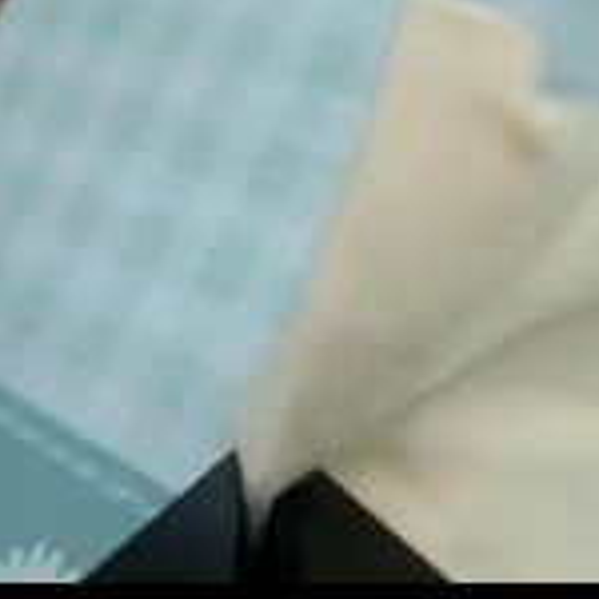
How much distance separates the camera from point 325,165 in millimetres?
615

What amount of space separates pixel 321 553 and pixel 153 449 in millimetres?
488

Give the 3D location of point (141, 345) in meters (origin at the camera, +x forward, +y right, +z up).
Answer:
(0.647, -0.112, -0.033)

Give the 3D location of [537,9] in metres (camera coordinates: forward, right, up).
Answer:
(0.574, 0.146, 0.179)

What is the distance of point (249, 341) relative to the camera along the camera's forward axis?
606 millimetres

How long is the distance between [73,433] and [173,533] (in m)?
0.531

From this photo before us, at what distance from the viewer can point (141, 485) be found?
2.017ft

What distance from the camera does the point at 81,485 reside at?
63.9cm

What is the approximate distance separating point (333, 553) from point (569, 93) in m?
0.461

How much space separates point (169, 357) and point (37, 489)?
0.464ft

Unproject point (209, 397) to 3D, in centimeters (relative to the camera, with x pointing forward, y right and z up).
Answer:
(60.8, -6.0, -6.5)

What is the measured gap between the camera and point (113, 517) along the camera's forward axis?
618 mm

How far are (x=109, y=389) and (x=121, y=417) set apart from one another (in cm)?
2.5

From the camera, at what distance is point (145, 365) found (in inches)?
25.21

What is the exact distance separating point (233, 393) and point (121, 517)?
4.57 inches

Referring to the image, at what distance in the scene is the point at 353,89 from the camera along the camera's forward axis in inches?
24.43

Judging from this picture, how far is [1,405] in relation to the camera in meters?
0.694

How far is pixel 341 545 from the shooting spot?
145 millimetres
